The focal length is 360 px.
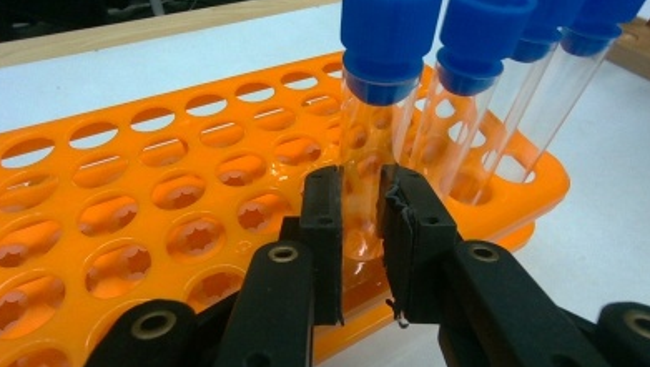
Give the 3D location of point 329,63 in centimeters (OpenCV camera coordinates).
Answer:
(0.3, -6.1, 18.5)

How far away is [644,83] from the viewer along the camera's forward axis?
27.2 cm

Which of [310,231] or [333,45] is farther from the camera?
[333,45]

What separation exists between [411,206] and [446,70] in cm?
2.8

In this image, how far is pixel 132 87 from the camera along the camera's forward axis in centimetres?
25.3

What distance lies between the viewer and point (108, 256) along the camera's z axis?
0.352 feet

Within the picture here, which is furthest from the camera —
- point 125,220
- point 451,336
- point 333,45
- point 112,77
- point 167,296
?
point 333,45

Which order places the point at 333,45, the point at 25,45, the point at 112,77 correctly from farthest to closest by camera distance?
the point at 25,45 > the point at 333,45 > the point at 112,77

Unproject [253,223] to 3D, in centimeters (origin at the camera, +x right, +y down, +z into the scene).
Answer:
(-2.4, 1.3, 11.9)

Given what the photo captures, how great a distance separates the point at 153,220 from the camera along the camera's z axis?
0.376 feet

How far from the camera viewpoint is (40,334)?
0.090 meters

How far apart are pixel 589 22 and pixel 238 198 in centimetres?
11.1

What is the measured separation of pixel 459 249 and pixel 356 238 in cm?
2.7

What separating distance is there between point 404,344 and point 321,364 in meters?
0.032

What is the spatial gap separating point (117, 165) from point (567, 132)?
0.253m

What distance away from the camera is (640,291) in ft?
0.504

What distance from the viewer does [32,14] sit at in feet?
4.837

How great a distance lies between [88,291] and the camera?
99mm

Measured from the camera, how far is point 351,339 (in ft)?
0.342

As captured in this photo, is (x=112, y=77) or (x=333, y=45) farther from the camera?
(x=333, y=45)

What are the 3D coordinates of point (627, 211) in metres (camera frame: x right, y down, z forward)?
(0.157, 0.015, 0.185)

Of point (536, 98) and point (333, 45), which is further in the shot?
point (333, 45)

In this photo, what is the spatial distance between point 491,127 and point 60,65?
1.001ft
